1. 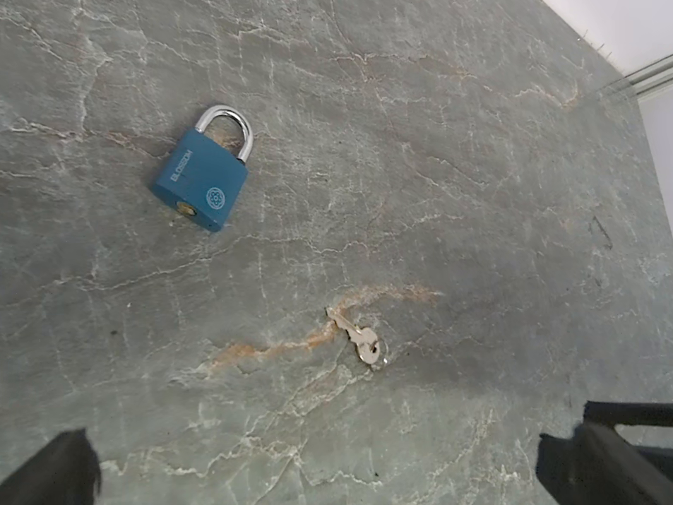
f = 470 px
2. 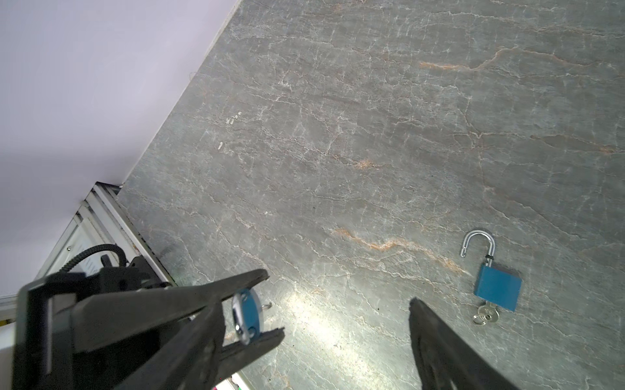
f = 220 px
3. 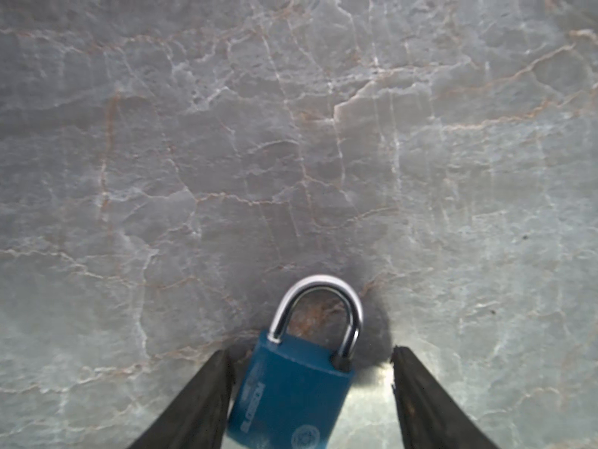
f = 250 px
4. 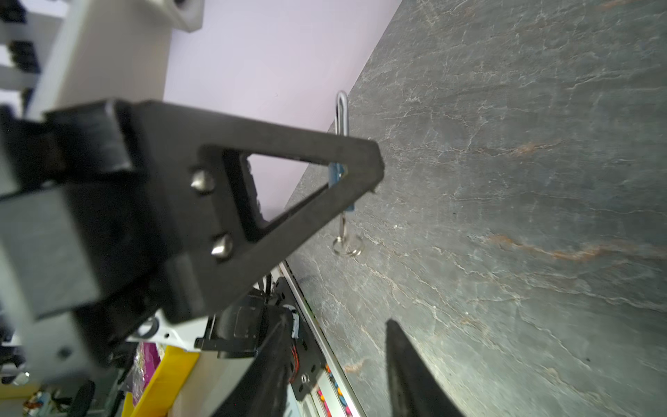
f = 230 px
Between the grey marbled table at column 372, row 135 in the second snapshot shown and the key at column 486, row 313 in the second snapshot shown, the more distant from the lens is the grey marbled table.
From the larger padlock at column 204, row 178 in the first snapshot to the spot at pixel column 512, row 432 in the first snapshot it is 27.1 cm.
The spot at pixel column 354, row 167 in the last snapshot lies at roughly 8.8 cm from the camera.
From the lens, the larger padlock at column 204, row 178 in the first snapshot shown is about 22.6 cm away.
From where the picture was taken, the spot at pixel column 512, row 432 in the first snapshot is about 35.5 cm away.
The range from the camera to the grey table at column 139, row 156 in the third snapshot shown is 9.3 cm.
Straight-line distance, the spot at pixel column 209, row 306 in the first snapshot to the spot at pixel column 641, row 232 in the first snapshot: 58.3 cm.
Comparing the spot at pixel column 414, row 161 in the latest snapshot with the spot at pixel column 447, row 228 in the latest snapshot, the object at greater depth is the spot at pixel column 414, row 161 in the latest snapshot.
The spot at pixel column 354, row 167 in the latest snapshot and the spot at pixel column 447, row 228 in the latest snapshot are 24.3 cm apart.
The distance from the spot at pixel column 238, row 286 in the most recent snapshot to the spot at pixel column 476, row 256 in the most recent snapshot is 25.8 cm.
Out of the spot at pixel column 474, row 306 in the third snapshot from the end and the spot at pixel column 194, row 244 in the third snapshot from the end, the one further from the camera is the spot at pixel column 194, row 244 in the third snapshot from the end.
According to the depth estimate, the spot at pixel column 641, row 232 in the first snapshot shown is 61.0 cm from the camera.
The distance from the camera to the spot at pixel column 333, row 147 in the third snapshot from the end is 34.9 cm.
